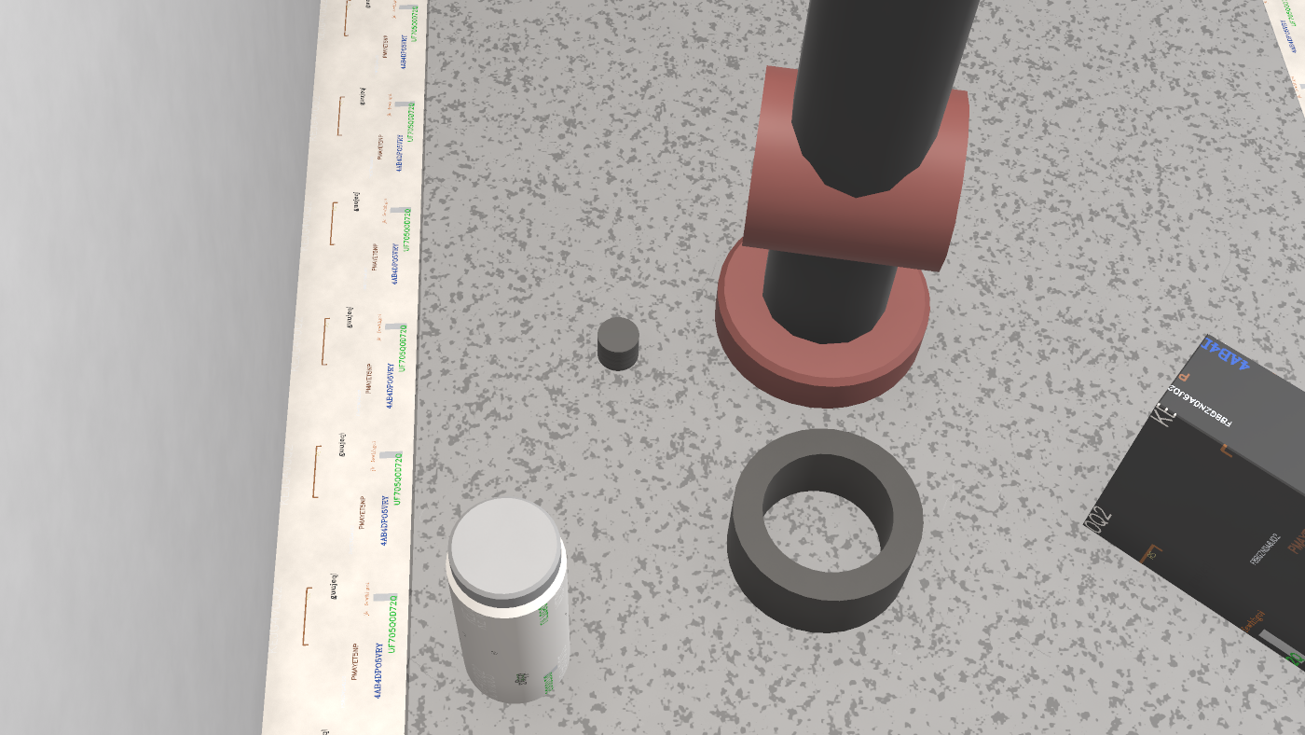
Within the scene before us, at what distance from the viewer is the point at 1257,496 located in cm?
81.9

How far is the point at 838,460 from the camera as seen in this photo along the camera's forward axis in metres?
0.917

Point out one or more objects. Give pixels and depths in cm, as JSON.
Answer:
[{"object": "jar", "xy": [510, 598], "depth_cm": 75.0}]

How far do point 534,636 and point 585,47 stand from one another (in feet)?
1.674

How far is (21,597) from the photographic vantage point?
1042 millimetres

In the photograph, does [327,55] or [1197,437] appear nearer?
[1197,437]

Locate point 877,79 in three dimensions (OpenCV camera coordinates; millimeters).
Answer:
(109, -139, 746)

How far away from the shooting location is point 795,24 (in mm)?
1159

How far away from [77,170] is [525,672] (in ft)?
1.989

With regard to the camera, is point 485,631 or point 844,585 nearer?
point 485,631

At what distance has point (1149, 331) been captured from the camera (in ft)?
3.358

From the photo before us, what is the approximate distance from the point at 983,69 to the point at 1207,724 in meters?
0.501

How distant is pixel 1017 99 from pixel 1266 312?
234mm

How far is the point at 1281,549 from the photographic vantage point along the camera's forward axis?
837 mm

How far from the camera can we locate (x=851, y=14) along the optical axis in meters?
0.716

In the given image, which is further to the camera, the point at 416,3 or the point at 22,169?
the point at 416,3

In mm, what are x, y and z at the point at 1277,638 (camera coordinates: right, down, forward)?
(362, 157, 896)

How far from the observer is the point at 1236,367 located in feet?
2.736
